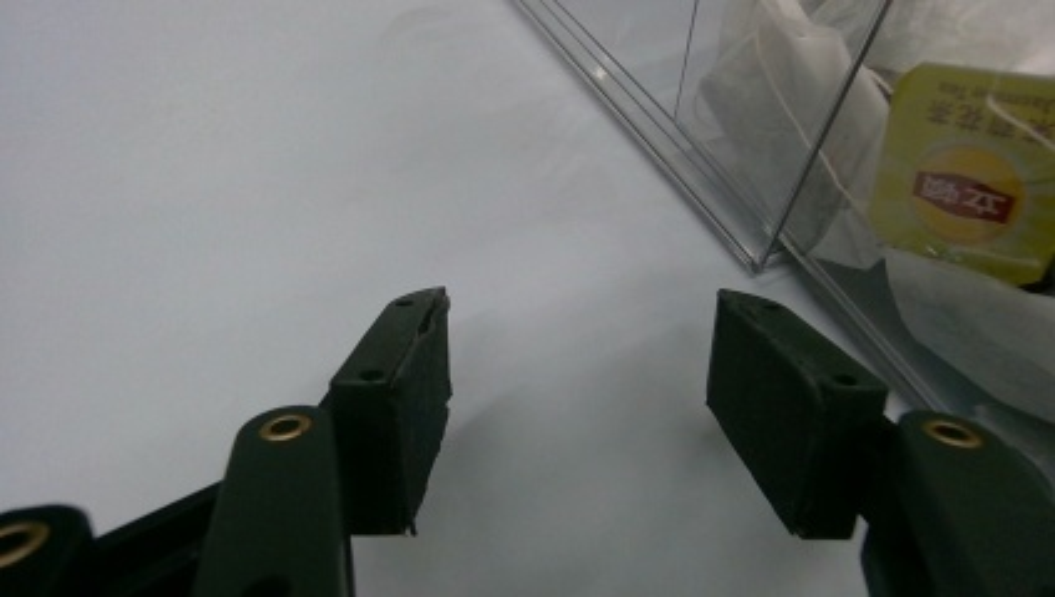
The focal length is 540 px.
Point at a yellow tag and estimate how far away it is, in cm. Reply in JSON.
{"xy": [961, 210], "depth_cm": 8.6}
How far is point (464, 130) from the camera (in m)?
0.170
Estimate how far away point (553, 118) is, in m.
0.171
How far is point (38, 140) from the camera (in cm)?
18.0
